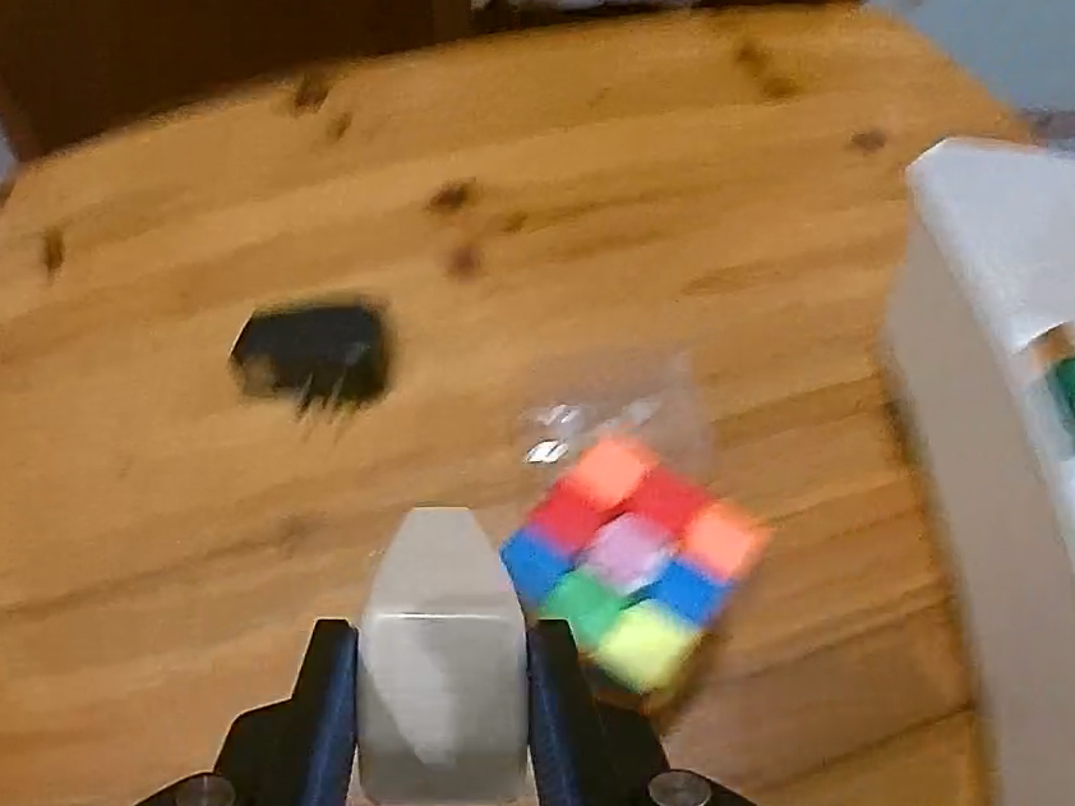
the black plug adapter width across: 4.0 centimeters.
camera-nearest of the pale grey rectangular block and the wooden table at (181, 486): The pale grey rectangular block.
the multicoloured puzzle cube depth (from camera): 19.8 centimeters.
